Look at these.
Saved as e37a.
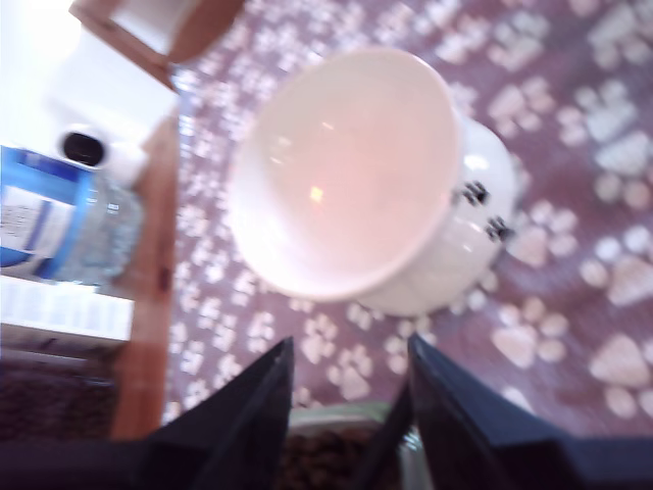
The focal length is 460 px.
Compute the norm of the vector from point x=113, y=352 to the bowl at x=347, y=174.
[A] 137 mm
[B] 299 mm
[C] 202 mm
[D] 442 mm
D
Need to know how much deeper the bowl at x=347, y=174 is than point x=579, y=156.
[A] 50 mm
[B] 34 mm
A
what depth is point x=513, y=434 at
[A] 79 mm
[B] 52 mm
A
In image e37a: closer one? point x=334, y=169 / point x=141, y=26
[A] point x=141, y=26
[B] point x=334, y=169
B
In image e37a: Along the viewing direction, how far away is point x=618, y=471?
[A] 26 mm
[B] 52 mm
B
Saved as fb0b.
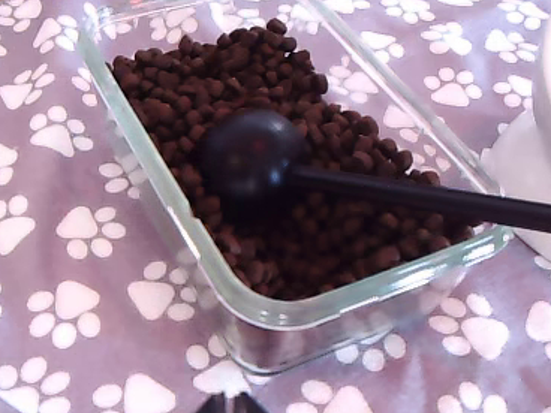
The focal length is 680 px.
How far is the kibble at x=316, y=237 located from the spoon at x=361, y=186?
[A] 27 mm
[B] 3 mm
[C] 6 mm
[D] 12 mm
A
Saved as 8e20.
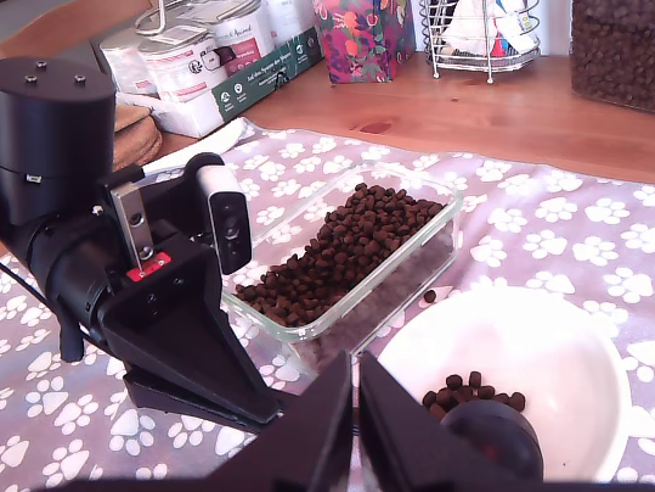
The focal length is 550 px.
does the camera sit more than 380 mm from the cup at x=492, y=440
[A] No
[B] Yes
A
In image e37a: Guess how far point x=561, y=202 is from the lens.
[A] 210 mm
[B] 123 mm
A
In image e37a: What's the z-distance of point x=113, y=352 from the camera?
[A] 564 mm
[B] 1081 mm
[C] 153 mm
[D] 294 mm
A
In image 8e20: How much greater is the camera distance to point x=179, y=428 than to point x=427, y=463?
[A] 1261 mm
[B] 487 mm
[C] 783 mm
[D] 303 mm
D
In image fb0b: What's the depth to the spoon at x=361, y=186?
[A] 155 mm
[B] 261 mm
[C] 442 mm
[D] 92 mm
B
